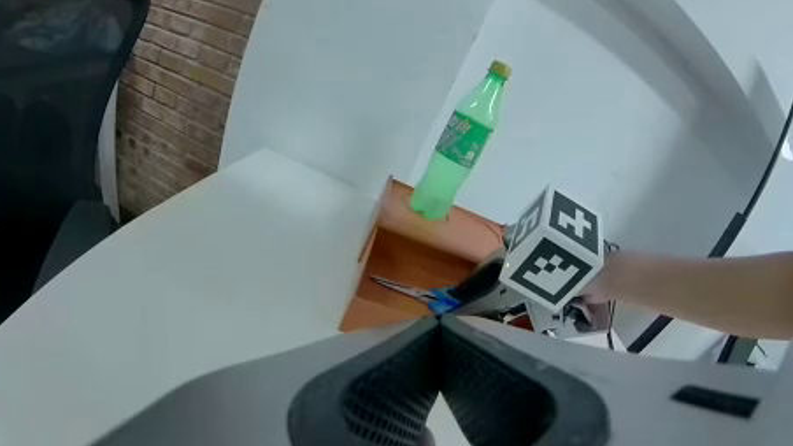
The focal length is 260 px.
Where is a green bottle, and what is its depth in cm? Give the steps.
Pixel: (469, 129)
Edges: (444, 130), (481, 149)
Size in the image = √((481 − 444)² + (149 − 130)²) = 42 px
True size ≈ 5.6 cm
Distance = focal length × true size ÷ size in the image = 260 × 5.6 ÷ 42 = 34.7 cm
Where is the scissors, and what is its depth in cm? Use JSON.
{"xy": [437, 301], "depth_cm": 32.1}
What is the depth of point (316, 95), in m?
0.46
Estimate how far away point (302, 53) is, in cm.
42.9
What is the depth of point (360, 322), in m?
0.23
